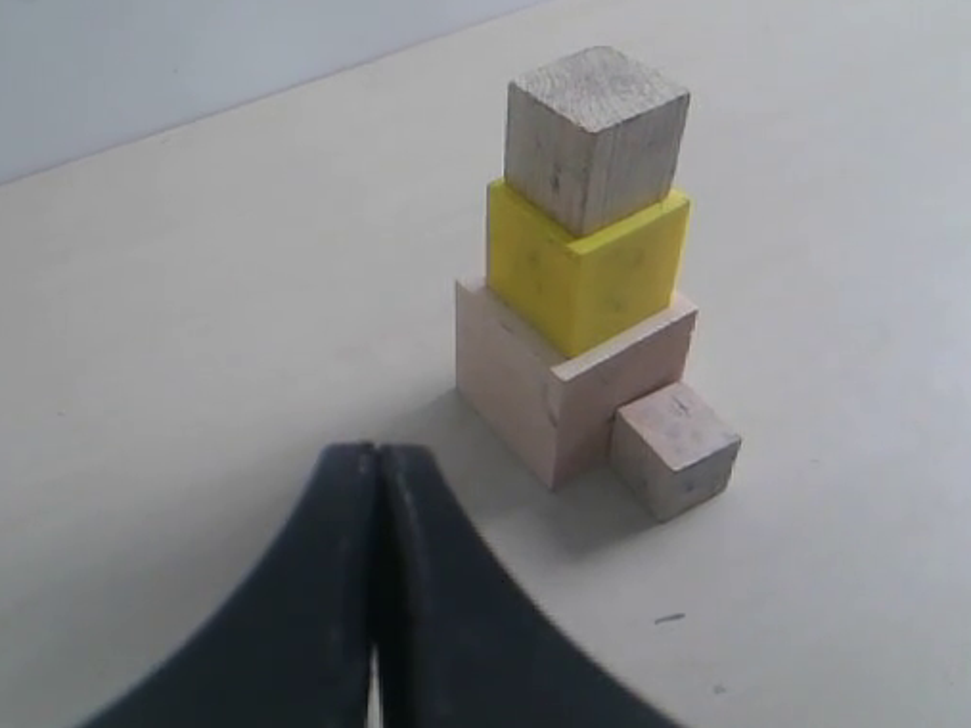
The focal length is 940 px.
### Quick one: in the image, is the yellow cube at (581, 288) down or up from the large pale wood cube at (552, 407)?
up

### The yellow cube at (581, 288) doesn't move. Which direction in the frame, up or down, does the tiny wood cube at (675, 451) have to travel to reach it?
up

### Is the tiny wood cube at (675, 451) narrow enough for the fingers, given they open to 0.026m?
nope

### Picture the camera frozen in place: which way must the tiny wood cube at (675, 451) move to reach the horizontal centre of the image?
left

